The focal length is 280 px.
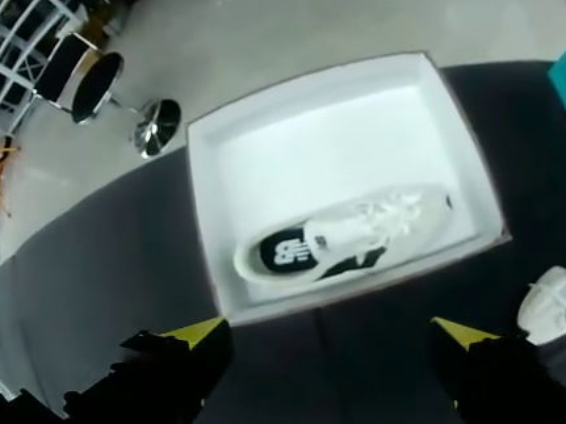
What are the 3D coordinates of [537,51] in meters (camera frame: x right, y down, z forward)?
(1.496, -1.038, 0.934)

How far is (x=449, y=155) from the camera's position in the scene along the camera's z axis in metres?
0.368

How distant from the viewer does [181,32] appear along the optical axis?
168.3 cm

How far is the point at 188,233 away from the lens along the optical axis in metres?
0.472

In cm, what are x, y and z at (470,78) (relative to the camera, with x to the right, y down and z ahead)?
(33.5, -25.6, 38.3)

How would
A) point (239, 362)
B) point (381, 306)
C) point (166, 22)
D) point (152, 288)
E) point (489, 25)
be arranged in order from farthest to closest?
1. point (166, 22)
2. point (489, 25)
3. point (152, 288)
4. point (239, 362)
5. point (381, 306)

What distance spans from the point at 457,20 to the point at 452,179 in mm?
1565

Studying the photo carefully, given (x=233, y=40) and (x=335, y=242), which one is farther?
(x=233, y=40)

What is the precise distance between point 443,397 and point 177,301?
0.486 meters

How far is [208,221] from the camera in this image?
1.241 feet

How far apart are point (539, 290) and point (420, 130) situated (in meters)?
0.328

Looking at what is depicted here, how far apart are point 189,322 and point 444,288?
42.8cm

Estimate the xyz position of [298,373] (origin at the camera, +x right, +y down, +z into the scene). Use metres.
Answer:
(0.016, 0.257, 0.389)

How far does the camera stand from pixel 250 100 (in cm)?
37.6

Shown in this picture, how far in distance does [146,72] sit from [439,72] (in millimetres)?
2041

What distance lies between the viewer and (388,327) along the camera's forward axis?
1.199ft

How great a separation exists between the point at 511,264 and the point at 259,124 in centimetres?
47.5

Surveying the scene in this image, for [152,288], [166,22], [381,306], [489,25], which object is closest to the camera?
[381,306]

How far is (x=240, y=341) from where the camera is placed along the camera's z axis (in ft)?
1.381

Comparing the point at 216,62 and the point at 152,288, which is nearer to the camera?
the point at 152,288

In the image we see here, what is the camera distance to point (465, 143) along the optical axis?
0.304 m

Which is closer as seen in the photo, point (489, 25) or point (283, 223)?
point (283, 223)

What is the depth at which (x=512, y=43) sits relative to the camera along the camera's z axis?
990 millimetres
